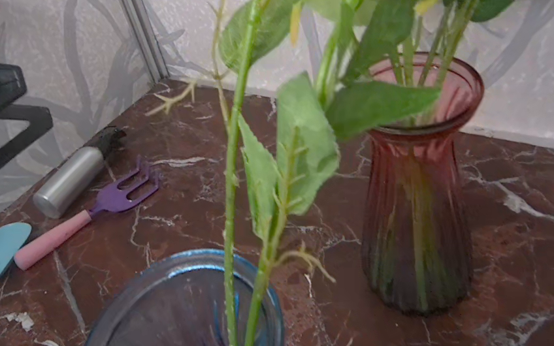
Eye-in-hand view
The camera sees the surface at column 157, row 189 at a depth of 25.6 inches.
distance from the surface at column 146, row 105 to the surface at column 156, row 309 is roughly 25.4 inches
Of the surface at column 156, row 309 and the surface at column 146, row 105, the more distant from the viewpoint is the surface at column 146, row 105.
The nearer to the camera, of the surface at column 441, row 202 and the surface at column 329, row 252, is the surface at column 441, row 202.
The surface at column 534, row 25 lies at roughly 20.4 inches from the camera.
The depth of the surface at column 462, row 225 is 16.0 inches.
